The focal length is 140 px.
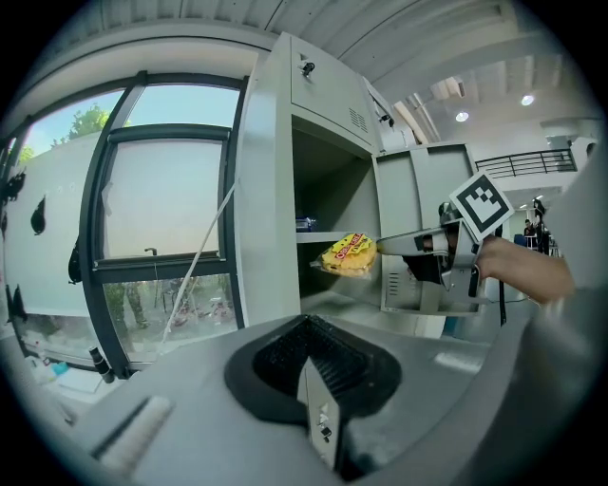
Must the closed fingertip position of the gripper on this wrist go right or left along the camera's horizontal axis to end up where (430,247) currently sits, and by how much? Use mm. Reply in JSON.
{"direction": "right", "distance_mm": 159}

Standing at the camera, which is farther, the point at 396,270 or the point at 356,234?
the point at 396,270

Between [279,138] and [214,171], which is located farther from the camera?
[214,171]

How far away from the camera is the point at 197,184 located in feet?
2.27

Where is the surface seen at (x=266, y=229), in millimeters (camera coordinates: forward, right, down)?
(220, -61, -23)

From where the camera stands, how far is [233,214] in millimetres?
749

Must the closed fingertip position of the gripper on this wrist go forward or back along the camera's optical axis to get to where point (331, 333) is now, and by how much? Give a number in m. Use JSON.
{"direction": "back", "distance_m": 0.032}

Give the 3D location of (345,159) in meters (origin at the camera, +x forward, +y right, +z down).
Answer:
(0.402, 0.125, -0.265)

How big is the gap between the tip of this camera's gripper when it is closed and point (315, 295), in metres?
0.42

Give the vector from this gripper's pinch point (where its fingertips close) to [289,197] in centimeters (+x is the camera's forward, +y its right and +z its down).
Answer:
(8.5, -3.1, -11.9)

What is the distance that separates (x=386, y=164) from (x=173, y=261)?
99.7 centimetres

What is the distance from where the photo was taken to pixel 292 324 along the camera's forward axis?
0.09 meters

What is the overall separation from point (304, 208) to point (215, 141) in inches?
30.56

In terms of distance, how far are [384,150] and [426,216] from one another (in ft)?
0.77

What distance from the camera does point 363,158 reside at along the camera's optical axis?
336 millimetres

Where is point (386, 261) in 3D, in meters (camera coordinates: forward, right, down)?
(0.337, 0.206, 0.045)

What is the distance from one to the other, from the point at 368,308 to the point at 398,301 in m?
0.09

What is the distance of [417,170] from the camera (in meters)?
0.27

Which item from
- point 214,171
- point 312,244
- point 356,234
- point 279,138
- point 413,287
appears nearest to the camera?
point 279,138

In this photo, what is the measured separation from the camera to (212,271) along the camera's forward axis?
70.1 cm

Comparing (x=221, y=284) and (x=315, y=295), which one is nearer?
(x=315, y=295)

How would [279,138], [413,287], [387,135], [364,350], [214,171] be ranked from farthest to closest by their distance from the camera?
[214,171] > [387,135] > [413,287] > [279,138] > [364,350]

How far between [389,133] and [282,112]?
381mm

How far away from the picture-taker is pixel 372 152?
1.074 feet

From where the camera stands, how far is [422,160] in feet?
0.84

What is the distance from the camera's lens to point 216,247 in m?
0.75

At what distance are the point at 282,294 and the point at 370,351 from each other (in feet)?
0.48
